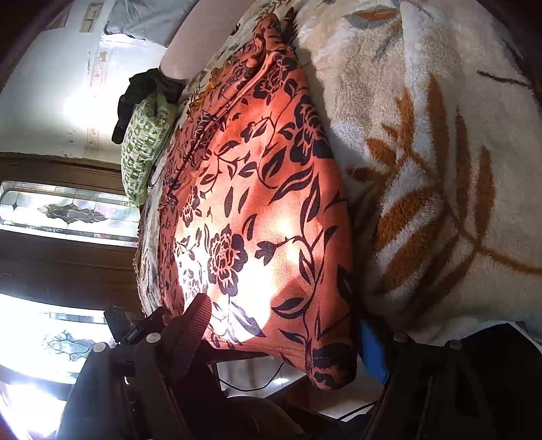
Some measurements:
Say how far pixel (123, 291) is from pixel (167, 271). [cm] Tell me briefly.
The straight-line distance between pixel (123, 291) and pixel (167, 271) is 100.3 cm.
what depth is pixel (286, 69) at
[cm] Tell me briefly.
Pixel (286, 69) appears at a camera distance of 15.8 cm.
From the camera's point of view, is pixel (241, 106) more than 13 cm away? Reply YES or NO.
YES
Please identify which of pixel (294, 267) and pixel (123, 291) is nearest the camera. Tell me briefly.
In the depth comparison of pixel (294, 267) and pixel (123, 291), the closer one is pixel (294, 267).
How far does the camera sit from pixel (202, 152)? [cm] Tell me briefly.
Pixel (202, 152) appears at a camera distance of 31.0 cm.
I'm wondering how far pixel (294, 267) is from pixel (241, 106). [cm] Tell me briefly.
Measured point to point, pixel (241, 106) and pixel (294, 267) are 20.5 cm apart.
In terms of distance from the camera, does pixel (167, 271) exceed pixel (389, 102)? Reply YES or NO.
YES
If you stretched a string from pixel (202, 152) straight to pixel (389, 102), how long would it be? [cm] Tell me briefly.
Between pixel (202, 152) and pixel (389, 102), the distance is 29.6 cm.
